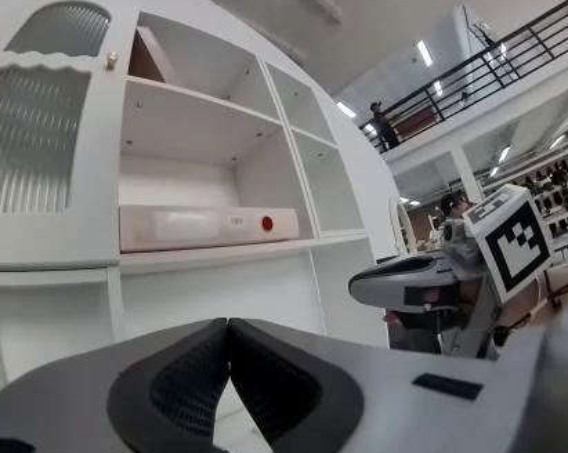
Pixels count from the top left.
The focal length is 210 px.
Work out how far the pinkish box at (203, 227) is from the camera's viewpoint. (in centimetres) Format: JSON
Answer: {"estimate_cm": 26.7}
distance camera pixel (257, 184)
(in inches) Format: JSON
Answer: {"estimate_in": 23.0}
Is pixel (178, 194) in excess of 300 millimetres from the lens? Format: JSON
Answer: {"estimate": true}
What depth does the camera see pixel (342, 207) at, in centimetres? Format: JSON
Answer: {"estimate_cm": 71.9}
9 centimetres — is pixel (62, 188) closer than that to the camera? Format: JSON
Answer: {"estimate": false}
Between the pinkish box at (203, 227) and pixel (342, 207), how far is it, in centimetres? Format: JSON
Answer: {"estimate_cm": 55.0}
